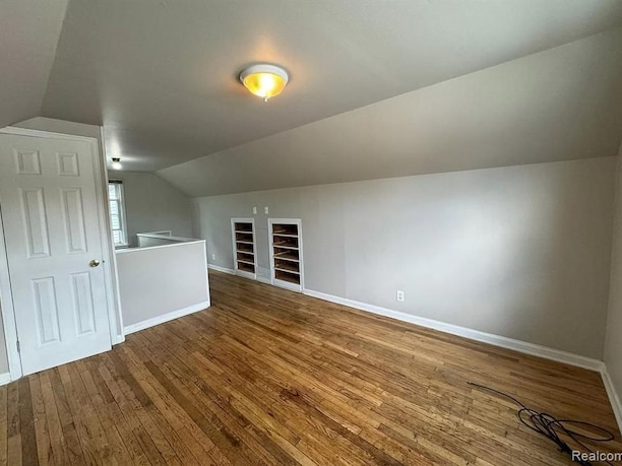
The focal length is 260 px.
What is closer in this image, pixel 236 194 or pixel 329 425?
pixel 329 425

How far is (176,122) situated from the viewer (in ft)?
8.89

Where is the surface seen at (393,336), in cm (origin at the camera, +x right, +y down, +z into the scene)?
(91, 114, 288)

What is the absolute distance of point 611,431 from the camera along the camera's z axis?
1633 millimetres

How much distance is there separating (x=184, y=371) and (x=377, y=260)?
2.46 m

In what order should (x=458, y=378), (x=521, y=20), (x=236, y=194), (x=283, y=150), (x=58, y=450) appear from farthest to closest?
(x=236, y=194) > (x=283, y=150) > (x=458, y=378) > (x=58, y=450) > (x=521, y=20)

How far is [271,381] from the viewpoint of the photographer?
220 centimetres

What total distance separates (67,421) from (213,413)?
1.02 metres

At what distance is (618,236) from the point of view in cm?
194

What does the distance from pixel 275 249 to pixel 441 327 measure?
3.01 m

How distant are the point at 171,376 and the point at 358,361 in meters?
1.67

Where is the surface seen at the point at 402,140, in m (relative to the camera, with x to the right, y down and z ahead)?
(0.91, -0.91, 2.59)

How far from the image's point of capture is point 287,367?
2.39 metres

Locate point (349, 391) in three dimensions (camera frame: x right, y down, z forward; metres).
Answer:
(0.30, 1.24, 2.05)

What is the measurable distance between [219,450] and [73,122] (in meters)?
3.12

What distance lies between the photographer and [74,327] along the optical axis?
2.62m

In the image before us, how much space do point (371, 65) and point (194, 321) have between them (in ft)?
11.2

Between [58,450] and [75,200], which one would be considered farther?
[75,200]

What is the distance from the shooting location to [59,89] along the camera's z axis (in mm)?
1920

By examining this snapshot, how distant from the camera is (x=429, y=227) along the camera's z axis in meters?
2.98

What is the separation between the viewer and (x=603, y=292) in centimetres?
214

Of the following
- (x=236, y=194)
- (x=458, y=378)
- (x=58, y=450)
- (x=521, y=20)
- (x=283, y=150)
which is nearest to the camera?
(x=521, y=20)

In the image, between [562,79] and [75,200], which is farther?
[75,200]
